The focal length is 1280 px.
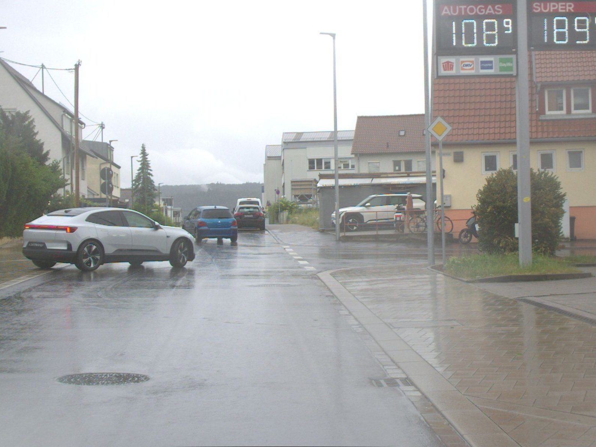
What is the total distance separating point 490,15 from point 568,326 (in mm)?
11345

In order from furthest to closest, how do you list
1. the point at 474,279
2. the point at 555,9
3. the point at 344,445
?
the point at 555,9 > the point at 474,279 > the point at 344,445

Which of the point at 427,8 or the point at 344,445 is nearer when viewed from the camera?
the point at 344,445

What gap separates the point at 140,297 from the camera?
3166cm

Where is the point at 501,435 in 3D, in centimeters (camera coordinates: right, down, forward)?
(137, 142, 862)

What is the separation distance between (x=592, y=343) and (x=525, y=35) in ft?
42.2

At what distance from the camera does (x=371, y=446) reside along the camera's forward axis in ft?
27.2

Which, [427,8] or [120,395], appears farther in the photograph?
[427,8]

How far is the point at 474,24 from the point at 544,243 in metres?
7.94

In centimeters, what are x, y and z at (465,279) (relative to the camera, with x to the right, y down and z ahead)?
(314, 104, 2401)

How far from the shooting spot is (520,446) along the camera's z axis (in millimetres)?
8201

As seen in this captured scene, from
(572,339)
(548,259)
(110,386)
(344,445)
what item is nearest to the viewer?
(344,445)

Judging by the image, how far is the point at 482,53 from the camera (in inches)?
986

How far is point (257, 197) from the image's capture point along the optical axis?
253 ft

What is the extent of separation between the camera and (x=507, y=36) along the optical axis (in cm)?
2511

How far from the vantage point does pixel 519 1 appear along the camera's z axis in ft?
82.3

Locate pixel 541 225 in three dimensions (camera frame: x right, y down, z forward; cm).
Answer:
(477, 4, 2510)

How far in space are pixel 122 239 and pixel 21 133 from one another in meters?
18.7

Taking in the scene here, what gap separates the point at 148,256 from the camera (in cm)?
3200

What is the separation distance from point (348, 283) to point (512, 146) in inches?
1014

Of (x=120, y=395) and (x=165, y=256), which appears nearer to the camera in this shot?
(x=120, y=395)

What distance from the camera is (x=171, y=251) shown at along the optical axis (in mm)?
32477

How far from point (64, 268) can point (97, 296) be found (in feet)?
3.43
